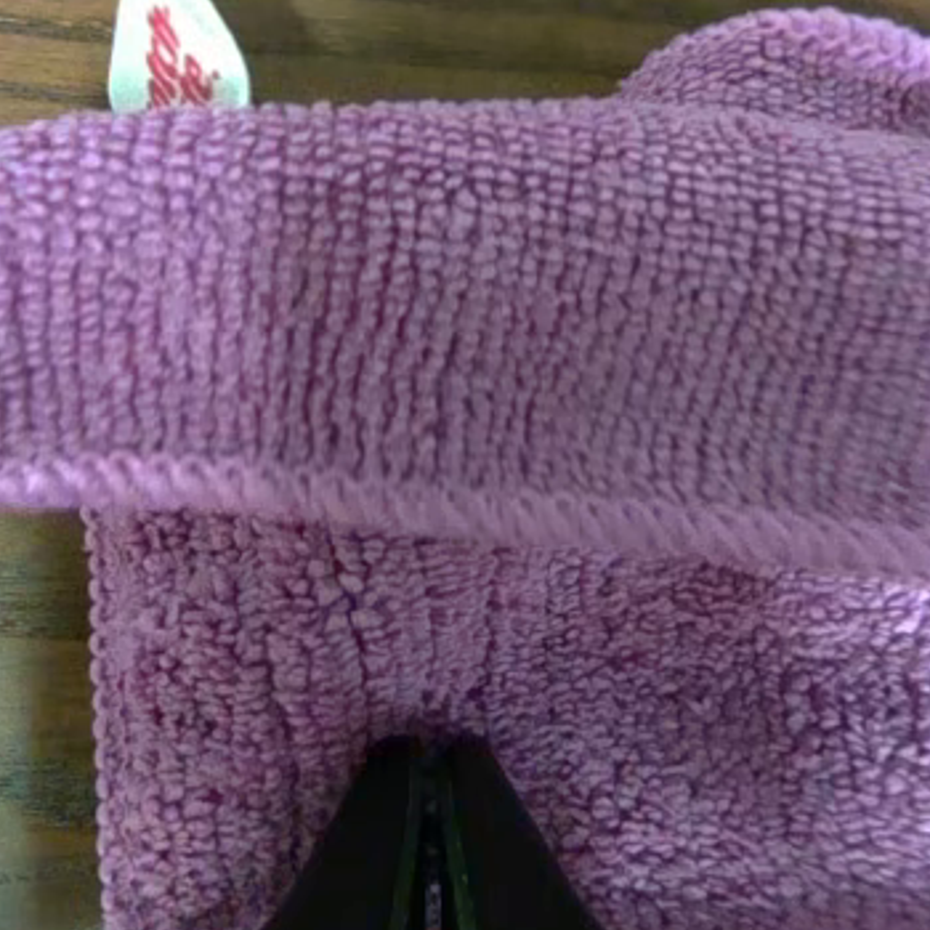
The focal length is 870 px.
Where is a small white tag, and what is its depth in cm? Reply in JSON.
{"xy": [176, 67], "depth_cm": 8.3}
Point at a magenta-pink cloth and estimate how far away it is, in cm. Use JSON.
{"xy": [649, 431], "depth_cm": 7.8}
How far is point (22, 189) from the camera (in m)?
0.067
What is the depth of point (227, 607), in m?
0.080
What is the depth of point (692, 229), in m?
0.075
